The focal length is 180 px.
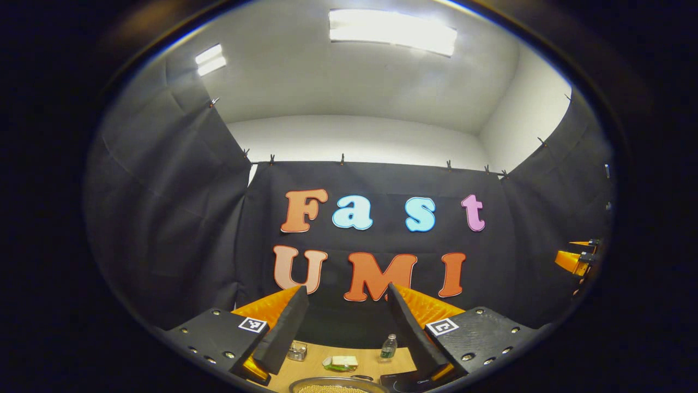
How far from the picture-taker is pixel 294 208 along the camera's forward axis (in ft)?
2.70

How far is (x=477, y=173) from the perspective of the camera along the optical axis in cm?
86.9

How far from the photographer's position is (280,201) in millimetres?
840

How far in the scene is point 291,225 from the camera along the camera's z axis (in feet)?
2.60

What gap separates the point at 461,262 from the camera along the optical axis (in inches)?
24.76

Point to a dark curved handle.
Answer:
[364, 377]

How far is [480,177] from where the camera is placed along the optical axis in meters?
0.85

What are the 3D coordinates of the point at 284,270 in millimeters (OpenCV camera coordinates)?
(-292, 369, 701)

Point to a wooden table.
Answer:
[318, 355]

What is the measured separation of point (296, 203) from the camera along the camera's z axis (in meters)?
0.83

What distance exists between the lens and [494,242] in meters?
0.63
